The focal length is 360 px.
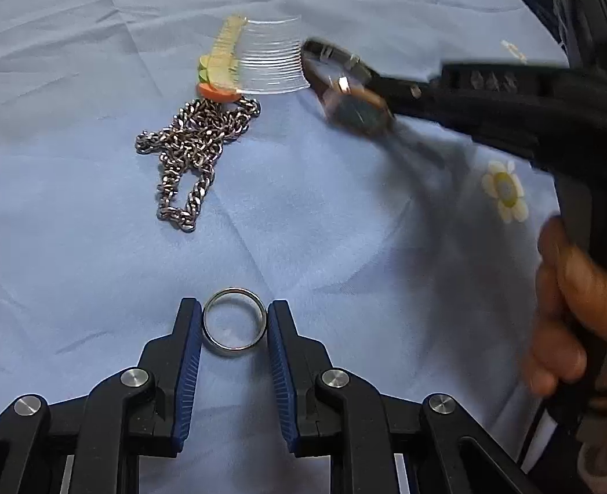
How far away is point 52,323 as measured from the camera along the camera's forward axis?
10.3 cm

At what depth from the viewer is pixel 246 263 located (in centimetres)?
13.9

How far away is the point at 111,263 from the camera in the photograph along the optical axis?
0.120 meters

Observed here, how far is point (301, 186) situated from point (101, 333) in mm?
107

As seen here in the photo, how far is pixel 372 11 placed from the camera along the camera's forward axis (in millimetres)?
265

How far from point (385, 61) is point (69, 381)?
0.270m

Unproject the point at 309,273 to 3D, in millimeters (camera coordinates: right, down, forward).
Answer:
(3, 11, 148)

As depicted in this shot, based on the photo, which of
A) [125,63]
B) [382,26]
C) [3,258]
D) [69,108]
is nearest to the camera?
[3,258]

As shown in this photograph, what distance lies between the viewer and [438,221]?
186 millimetres

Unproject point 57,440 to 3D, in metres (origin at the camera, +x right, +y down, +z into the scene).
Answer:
(-0.051, 0.044, 0.056)

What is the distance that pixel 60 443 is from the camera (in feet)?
0.187

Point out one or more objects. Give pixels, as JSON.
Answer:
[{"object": "silver chain", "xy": [192, 152]}, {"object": "silver ring", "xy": [234, 321]}]

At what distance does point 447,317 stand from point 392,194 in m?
0.068

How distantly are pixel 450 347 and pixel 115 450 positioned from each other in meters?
0.151

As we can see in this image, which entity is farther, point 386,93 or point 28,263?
point 386,93

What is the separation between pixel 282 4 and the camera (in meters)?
0.221

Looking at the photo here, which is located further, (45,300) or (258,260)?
(258,260)

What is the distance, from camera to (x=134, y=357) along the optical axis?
0.111 meters
